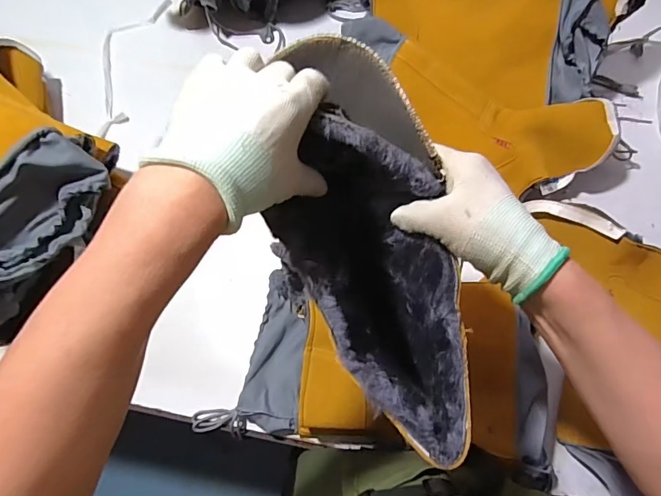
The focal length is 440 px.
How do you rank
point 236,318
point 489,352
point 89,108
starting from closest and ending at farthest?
point 489,352
point 236,318
point 89,108

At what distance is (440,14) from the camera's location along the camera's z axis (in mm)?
652

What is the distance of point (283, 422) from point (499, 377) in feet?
0.94

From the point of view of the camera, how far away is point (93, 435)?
23.9 centimetres

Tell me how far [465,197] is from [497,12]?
19.83 inches

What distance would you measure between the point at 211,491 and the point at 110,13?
1.27 metres

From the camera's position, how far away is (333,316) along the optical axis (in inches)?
11.46

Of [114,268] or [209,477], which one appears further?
[209,477]

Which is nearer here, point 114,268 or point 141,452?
point 114,268

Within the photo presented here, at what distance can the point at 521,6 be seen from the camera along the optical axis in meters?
0.62

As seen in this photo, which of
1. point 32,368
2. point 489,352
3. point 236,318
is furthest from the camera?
point 236,318

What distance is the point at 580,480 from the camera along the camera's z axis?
53.7 cm

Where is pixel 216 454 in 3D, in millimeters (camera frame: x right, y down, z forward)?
(-340, 629, 1364)

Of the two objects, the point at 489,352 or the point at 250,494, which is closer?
the point at 489,352

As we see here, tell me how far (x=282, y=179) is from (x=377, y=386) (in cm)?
14.6

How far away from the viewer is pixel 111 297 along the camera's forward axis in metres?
0.22

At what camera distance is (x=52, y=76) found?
85.2cm

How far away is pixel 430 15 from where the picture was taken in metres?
0.65

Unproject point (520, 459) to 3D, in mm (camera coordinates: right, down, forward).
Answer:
(217, 241, 478)

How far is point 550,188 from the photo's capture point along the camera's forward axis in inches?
24.86

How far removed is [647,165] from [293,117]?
689 mm

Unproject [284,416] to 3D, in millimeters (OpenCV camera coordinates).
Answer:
(-59, 225, 590)

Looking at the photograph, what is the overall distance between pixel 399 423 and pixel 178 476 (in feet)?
4.24
